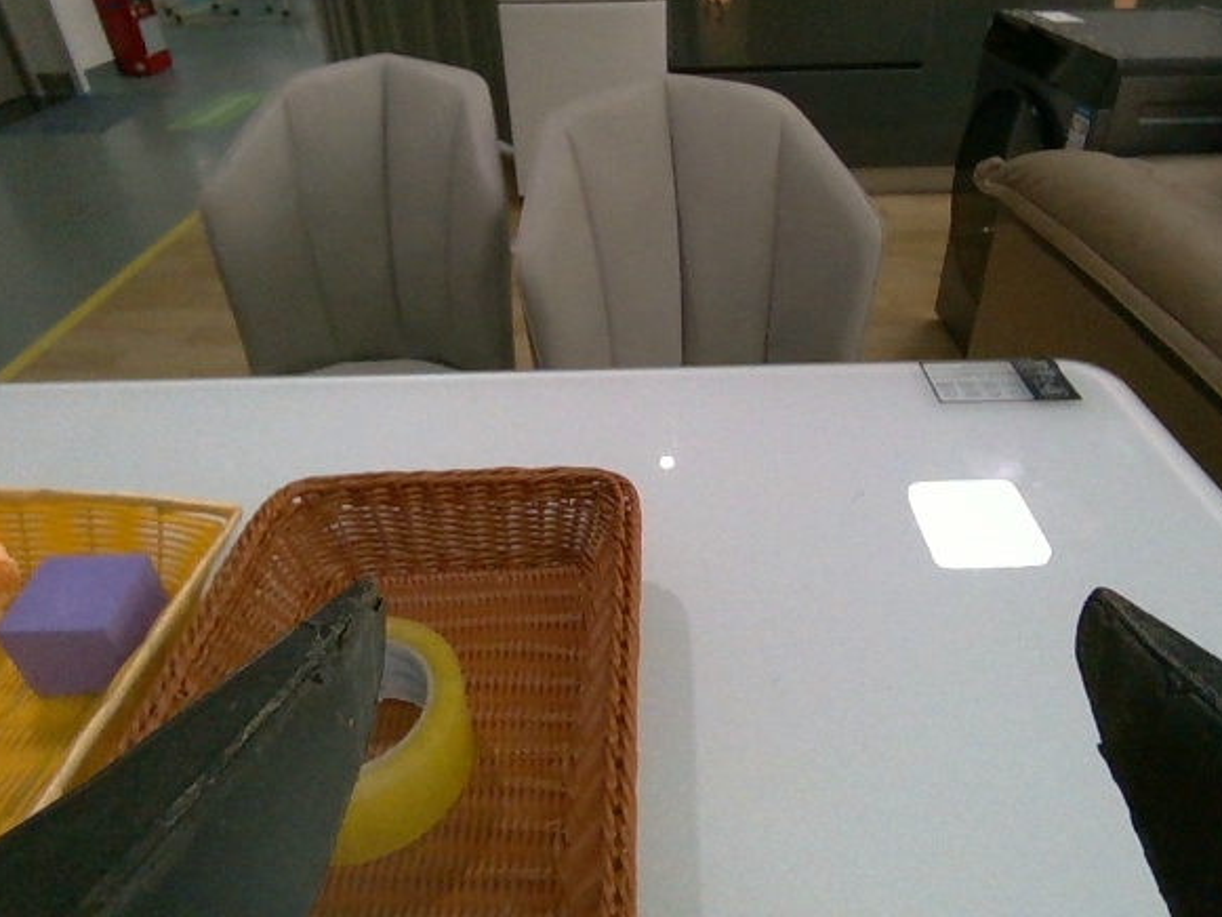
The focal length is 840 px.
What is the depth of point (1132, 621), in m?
0.091
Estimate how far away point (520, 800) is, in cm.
42.7
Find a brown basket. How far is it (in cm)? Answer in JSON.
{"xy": [516, 560], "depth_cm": 56.1}
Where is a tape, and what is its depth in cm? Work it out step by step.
Pixel: (406, 789)
Edges: (393, 851), (442, 640)
Apparent span = √((442 - 393)² + (851 - 640)²) = 217 px
Actual span ≈ 10.2 cm
Depth = focal length · actual span / apparent span = 840 · 10.2 / 217 = 39.5 cm
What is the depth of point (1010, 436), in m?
0.747
